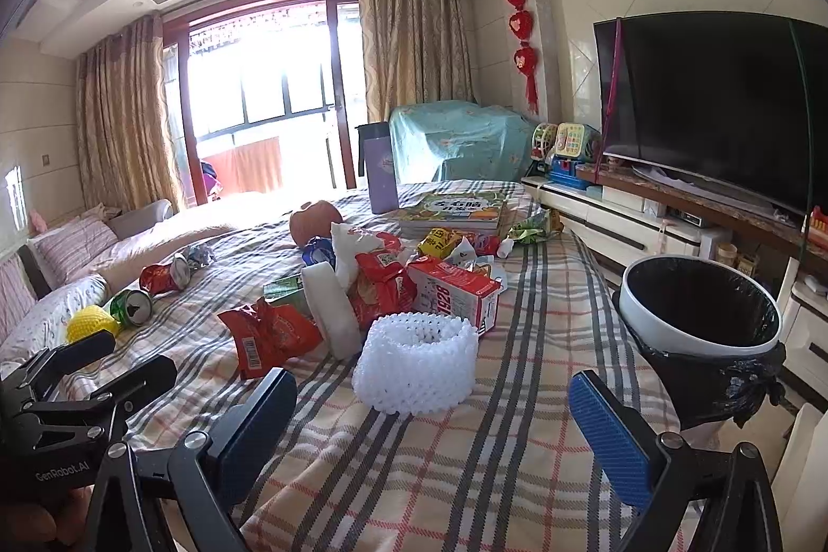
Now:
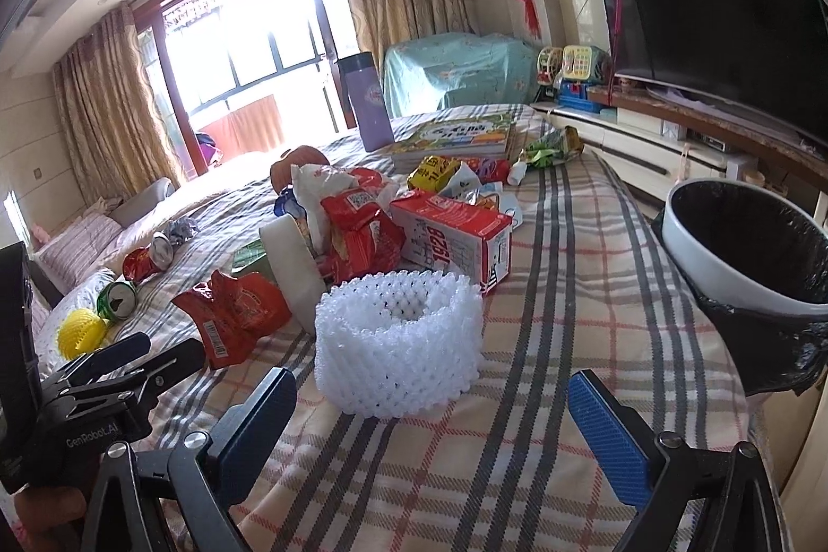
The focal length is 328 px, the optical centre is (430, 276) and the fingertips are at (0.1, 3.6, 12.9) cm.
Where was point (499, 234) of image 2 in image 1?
[491, 294]
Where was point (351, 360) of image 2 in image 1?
[393, 364]
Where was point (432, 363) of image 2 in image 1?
[445, 372]
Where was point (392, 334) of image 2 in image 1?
[422, 349]
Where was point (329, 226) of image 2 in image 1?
[356, 276]
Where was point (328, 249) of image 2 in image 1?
[352, 294]
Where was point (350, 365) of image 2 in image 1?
[391, 368]
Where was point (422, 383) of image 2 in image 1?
[437, 387]
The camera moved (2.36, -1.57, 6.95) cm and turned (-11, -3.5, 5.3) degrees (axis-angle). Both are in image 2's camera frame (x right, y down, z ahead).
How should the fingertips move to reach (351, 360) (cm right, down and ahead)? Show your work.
In image 1: (393, 364)
Lens distortion: small
Corrected for the turn = (393, 364) rotated by (11, 3.5, -5.3) degrees = (419, 301)
Parallax in x = 419 - 351 = 68 px
Pixels from centre = 419 - 430 = -11 px
Depth = (focal length * move right - pixels from centre * move ahead) / parallax = (328 * 2.36 - (-11) * 6.95) / 68 = (774.08 - (-76.45)) / 68 = 850.53 / 68 = 12.5 cm
Right of the camera ~ -3.2 cm
Down from the camera ~ 3.3 cm
From the fingertips = (right, down, depth) - fingertips = (-3.2, 3.3, 12.5) - (0.1, 3.6, 12.9) = (-3.3, -0.3, -0.4) cm
Is that point where the fingertips would close? maybe
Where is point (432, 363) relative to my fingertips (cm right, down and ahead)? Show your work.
In image 1: (445, 372)
Lens distortion: small
Corrected for the turn = (445, 372) rotated by (11, 3.5, -5.3) degrees = (470, 304)
Parallax in y = 304 - 363 = -59 px
Pixels from centre = 304 - 276 = 28 px
Depth = (focal length * move down - pixels from centre * move ahead) / parallax = (328 * (-1.57) - 28 * 6.95) / (-59) = (-514.96 - 194.6) / (-59) = -709.56 / (-59) = 12.0 cm
Right of the camera = (x - centre x) * depth / focal length = (432 - 430) * 12.0 / 328 = 0.1 cm
Down from the camera = (y - centre y) * depth / focal length = (363 - 276) * 12.0 / 328 = 3.2 cm
From the fingertips = (right, down, depth) - fingertips = (0.1, 3.2, 12.0) - (0.1, 3.6, 12.9) = (0.0, -0.4, -0.9) cm
Is that point where the fingertips would close? yes
